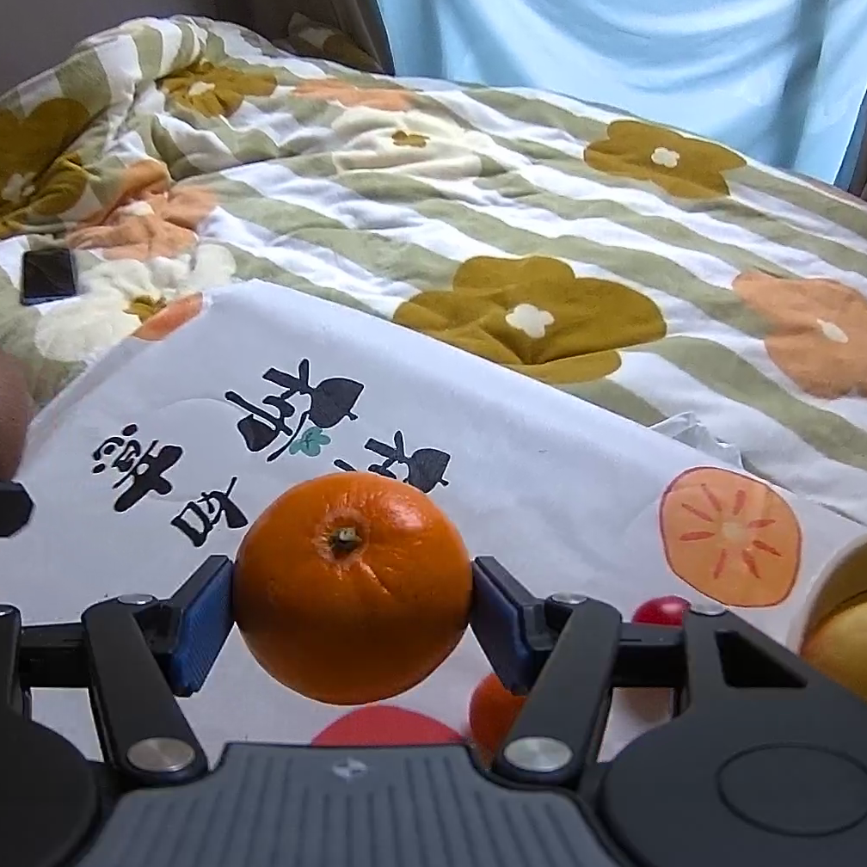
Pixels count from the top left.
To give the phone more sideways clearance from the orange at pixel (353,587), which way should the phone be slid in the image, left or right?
Left.
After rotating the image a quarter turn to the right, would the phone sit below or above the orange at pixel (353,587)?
Above.
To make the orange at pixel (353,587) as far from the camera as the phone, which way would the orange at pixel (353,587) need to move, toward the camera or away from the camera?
Away from the camera.
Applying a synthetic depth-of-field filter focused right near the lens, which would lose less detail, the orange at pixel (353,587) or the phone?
The orange.
